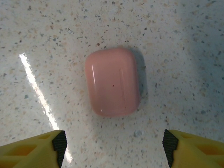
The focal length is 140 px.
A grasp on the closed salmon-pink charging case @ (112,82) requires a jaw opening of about 43 millimeters.
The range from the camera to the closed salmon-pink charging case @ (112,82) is 112 millimeters.
